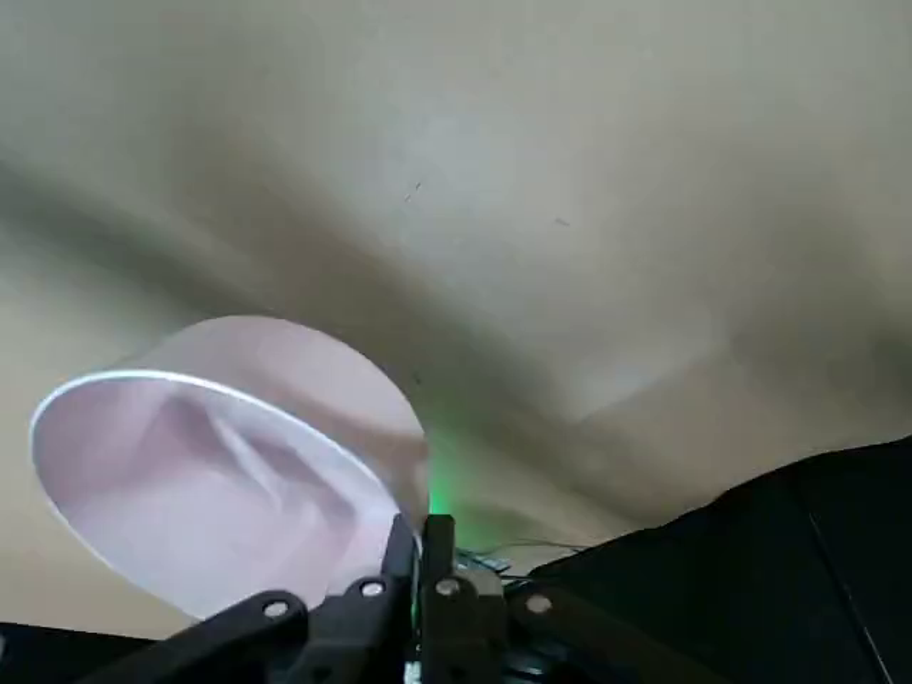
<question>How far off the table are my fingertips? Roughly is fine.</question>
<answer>26 cm.</answer>
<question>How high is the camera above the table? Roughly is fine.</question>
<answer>32 cm.</answer>
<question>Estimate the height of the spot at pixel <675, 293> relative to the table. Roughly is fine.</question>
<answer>0 cm.</answer>
